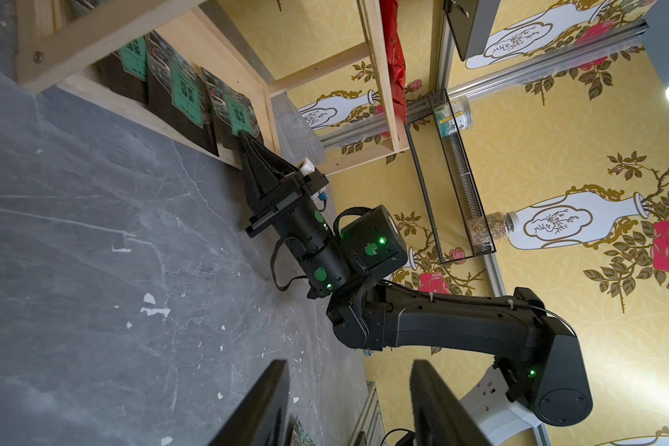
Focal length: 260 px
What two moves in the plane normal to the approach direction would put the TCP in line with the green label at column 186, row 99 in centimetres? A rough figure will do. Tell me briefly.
About 15 centimeters left and 8 centimeters up.
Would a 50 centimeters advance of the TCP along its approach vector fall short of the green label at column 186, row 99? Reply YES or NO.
NO.
